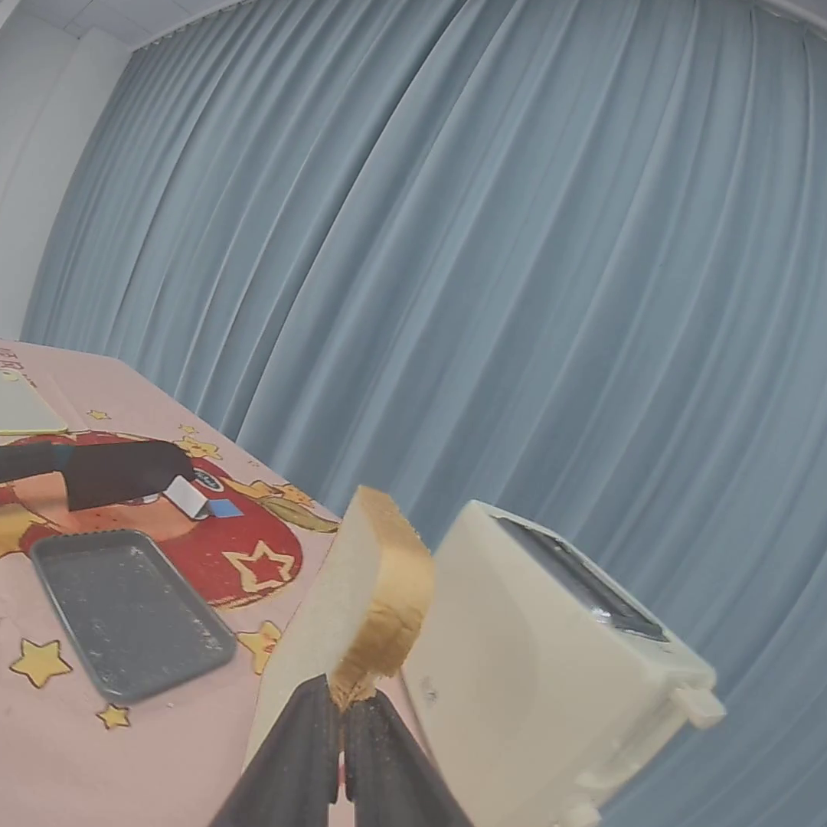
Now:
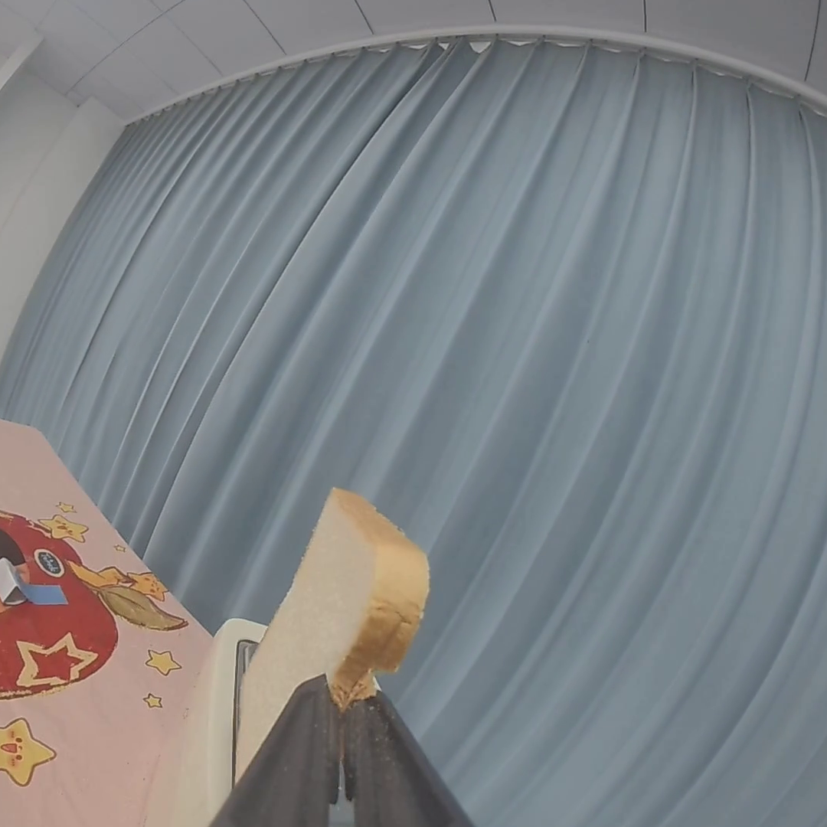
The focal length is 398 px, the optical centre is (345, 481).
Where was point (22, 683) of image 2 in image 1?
[249, 589]
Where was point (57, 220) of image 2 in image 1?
[72, 156]
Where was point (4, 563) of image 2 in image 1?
[181, 480]
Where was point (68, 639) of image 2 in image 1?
[263, 546]
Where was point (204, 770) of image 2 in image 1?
[558, 596]
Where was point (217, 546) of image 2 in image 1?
[300, 463]
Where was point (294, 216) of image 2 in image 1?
[352, 132]
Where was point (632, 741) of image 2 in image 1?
[693, 634]
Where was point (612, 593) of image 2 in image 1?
[682, 499]
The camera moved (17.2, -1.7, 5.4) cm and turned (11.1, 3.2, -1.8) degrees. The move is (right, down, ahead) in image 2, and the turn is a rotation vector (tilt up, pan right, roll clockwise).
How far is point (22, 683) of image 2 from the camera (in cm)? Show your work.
In image 1: (249, 589)
Lens distortion: too large to triangulate
Depth ≈ 26.5 cm
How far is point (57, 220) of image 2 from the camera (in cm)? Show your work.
In image 1: (72, 156)
Lens distortion: too large to triangulate
Depth ≈ 248.6 cm
